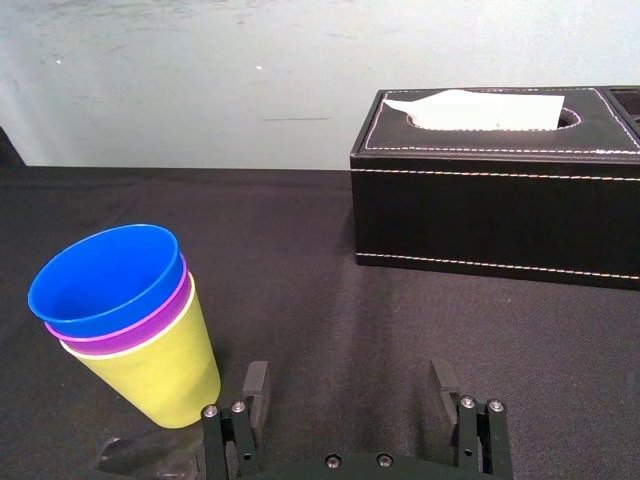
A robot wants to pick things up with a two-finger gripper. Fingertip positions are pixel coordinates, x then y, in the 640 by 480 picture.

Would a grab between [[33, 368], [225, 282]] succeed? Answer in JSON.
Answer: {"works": true}

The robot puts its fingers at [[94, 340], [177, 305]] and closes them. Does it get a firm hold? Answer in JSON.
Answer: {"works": false, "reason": "too_narrow"}

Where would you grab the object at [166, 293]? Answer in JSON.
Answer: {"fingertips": [[40, 364], [210, 267]]}

